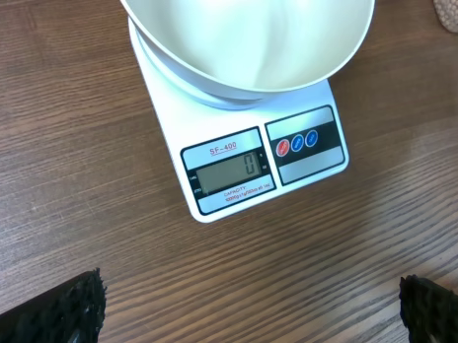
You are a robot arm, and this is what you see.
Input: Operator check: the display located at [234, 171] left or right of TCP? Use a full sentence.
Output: Horizontally, the display located at [234, 171] is offset from the gripper to the left.
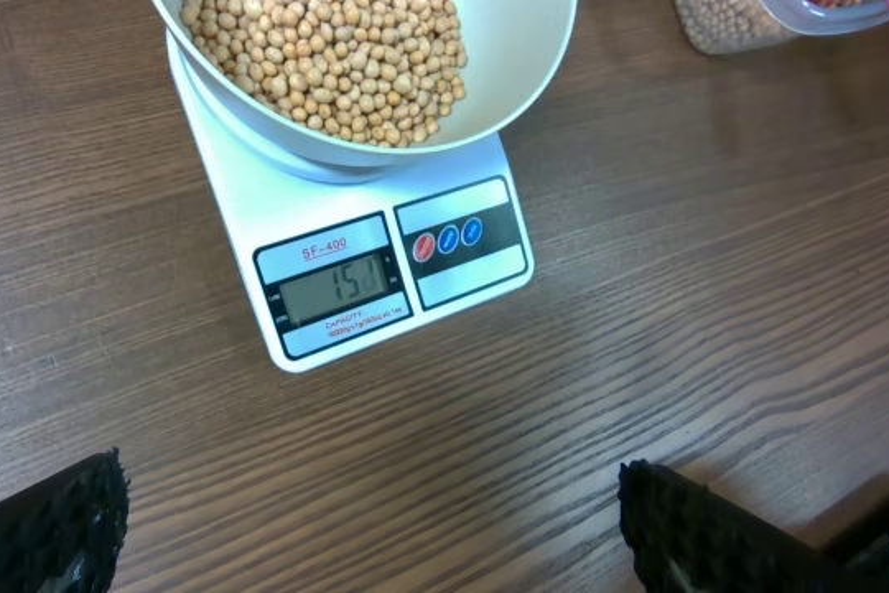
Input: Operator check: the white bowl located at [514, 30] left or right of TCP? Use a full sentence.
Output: Horizontally, the white bowl located at [514, 30] is offset from the gripper to the right.
